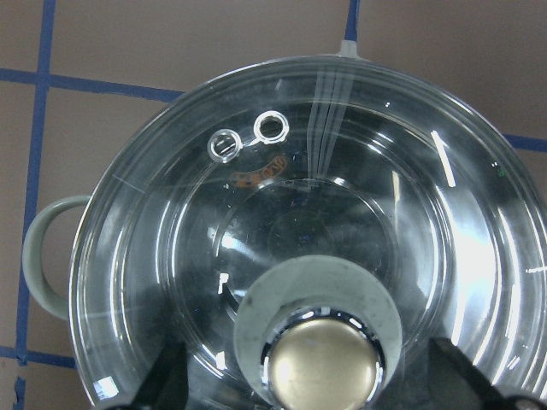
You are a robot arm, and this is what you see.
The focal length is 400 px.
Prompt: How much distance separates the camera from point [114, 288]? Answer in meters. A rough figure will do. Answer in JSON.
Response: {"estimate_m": 0.20}

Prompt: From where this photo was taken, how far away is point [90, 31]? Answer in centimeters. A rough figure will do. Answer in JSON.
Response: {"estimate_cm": 32}

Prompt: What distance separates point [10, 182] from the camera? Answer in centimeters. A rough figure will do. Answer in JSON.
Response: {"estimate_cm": 34}

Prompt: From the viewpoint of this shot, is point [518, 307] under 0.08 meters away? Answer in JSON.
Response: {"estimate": false}

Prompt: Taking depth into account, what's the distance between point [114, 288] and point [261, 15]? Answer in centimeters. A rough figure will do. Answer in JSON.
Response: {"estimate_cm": 23}

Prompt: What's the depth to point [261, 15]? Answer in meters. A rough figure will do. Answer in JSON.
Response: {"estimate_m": 0.32}

